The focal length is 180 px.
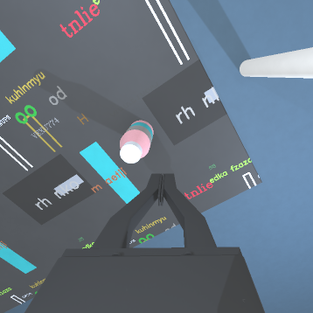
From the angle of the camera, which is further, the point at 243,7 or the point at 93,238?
the point at 243,7

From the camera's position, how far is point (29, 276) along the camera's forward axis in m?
0.57

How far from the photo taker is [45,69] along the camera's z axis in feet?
1.11

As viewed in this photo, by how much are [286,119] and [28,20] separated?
52.60 inches

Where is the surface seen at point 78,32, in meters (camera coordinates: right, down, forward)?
(-0.123, -0.200, 0.310)

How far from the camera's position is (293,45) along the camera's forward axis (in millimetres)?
946

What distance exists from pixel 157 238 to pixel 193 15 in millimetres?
1621

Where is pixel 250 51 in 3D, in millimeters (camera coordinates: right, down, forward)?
(544, -599, 982)

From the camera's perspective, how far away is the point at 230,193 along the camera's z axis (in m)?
0.41

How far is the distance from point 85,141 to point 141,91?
0.15 m

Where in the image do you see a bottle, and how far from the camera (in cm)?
[135, 141], 27.8 cm

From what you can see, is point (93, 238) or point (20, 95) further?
point (93, 238)

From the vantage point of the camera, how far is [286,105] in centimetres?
107.9

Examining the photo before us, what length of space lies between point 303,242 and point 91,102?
6.858ft

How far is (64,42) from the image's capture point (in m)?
0.32

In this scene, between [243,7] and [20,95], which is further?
[243,7]

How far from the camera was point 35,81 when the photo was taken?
34.8 cm

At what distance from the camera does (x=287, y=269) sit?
1695 millimetres
